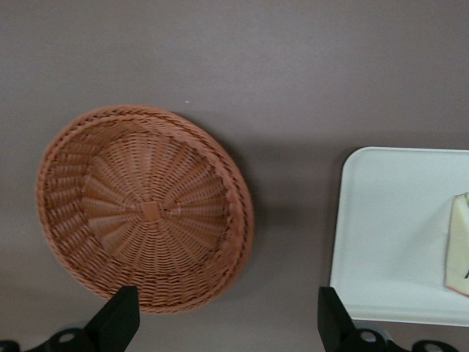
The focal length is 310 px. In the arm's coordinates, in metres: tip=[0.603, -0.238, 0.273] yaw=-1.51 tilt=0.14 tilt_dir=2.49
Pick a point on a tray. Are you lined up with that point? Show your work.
Tray: pixel (392, 236)
Where the gripper would land: (260, 178)
Gap right in the image: about 0.187 m
Gap up in the image: about -0.085 m
Image right, in the arm's axes = (cos(yaw), sin(yaw)) = (cos(-1.51), sin(-1.51)) = (0.061, -0.998)
Image up, in the arm's axes = (-sin(yaw), cos(yaw)) = (0.998, 0.061)
Move = gap right * image right + gap up * image up = 0.187 * (0.061, -0.998) + (-0.085) * (0.998, 0.061) = (-0.073, -0.192) m
Goal = tip + move = (0.603, -0.238) + (-0.073, -0.192) = (0.530, -0.430) m
Length of the move = sqrt((-0.073)^2 + (-0.192)^2) = 0.205 m
Lined up (within 0.02 m)? 0.205 >= 0.02, so no
